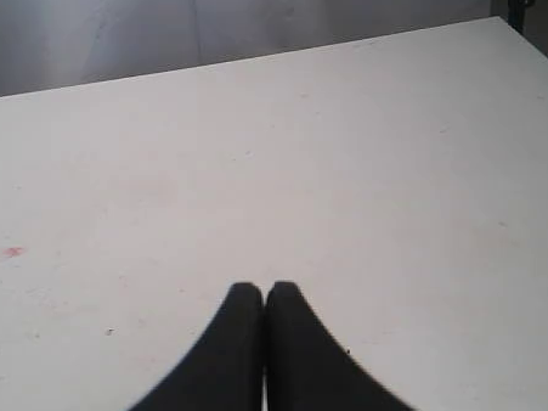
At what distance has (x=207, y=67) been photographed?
0.670 meters

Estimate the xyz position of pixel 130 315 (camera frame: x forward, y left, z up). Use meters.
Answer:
(0.375, 0.090, -0.069)

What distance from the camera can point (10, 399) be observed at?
0.335 m

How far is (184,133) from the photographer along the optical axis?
0.556 meters

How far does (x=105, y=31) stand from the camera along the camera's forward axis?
2.611 feet

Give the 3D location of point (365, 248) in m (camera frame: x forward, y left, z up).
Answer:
(0.401, -0.060, -0.029)

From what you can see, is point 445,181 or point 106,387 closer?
point 106,387

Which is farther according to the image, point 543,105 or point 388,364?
point 543,105

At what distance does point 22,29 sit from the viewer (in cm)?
79.5

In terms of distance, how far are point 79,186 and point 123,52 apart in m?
0.367

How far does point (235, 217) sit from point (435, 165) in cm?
16.0

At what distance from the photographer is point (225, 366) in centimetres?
8.3

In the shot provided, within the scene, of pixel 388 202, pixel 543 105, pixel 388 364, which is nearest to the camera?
pixel 388 364

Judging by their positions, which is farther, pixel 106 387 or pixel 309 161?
pixel 309 161

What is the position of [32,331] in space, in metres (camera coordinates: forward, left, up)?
(0.374, 0.151, -0.079)

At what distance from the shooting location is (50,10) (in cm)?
78.2

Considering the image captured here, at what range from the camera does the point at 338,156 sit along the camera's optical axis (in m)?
0.493

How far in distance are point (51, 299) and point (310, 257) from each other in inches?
6.84

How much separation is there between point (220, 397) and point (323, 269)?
1.043ft

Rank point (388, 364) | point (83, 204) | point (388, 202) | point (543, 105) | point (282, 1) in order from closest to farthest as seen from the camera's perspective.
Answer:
point (388, 364) → point (388, 202) → point (83, 204) → point (543, 105) → point (282, 1)

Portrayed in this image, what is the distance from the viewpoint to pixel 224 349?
0.289 ft

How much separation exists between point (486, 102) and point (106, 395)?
39.6 cm

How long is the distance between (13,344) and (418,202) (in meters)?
0.285
